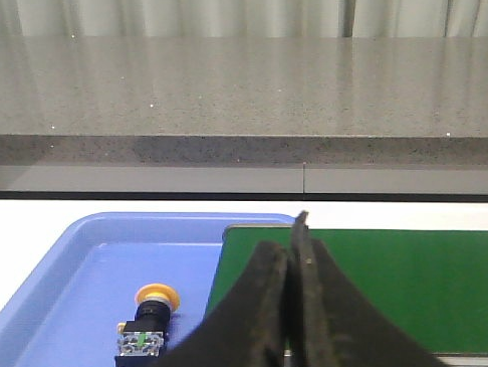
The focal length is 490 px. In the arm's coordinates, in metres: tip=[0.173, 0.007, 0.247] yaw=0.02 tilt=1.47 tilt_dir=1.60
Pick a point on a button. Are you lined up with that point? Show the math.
Button: pixel (145, 328)
Spot straight below the gripper: below the image
Offset right in the image ≈ -0.108 m
Offset up in the image ≈ 0.209 m
Image right, in the arm's axes = (cos(yaw), sin(yaw)) = (cos(0.02), sin(0.02)) = (1.000, 0.020)
Image up, in the arm's axes = (-sin(yaw), cos(yaw)) = (-0.020, 1.000)
Move = offset right * image right + offset up * image up = -0.108 * (1.000, 0.020) + 0.209 * (-0.020, 1.000) = (-0.112, 0.207) m
New position = tip + move = (0.173, 0.007) + (-0.112, 0.207) = (0.061, 0.214) m
Distance to move = sqrt((-0.112)^2 + 0.207^2) = 0.235 m
Lined up (within 0.02 m)? 0.235 >= 0.02, so no
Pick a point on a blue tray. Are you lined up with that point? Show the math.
Blue tray: pixel (36, 292)
Spot straight below the gripper: below the image
Offset right in the image ≈ -0.222 m
Offset up in the image ≈ 0.266 m
Image right, in the arm's axes = (cos(yaw), sin(yaw)) = (cos(0.02), sin(0.02)) = (1.000, 0.020)
Image up, in the arm's axes = (-sin(yaw), cos(yaw)) = (-0.020, 1.000)
Move = offset right * image right + offset up * image up = -0.222 * (1.000, 0.020) + 0.266 * (-0.020, 1.000) = (-0.227, 0.262) m
New position = tip + move = (0.173, 0.007) + (-0.227, 0.262) = (-0.054, 0.269) m
Distance to move = sqrt((-0.227)^2 + 0.262^2) = 0.347 m
Lined up (within 0.02 m)? 0.347 >= 0.02, so no
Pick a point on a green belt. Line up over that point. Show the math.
Green belt: pixel (448, 287)
Spot straight below the gripper: below the image
Offset right in the image ≈ 0.130 m
Offset up in the image ≈ 0.212 m
Image right, in the arm's axes = (cos(yaw), sin(yaw)) = (cos(0.02), sin(0.02)) = (1.000, 0.020)
Image up, in the arm's axes = (-sin(yaw), cos(yaw)) = (-0.020, 1.000)
Move = offset right * image right + offset up * image up = 0.130 * (1.000, 0.020) + 0.212 * (-0.020, 1.000) = (0.126, 0.215) m
New position = tip + move = (0.173, 0.007) + (0.126, 0.215) = (0.299, 0.222) m
Distance to move = sqrt(0.126^2 + 0.215^2) = 0.249 m
Already lined up (within 0.02 m)? 0.249 >= 0.02, so no
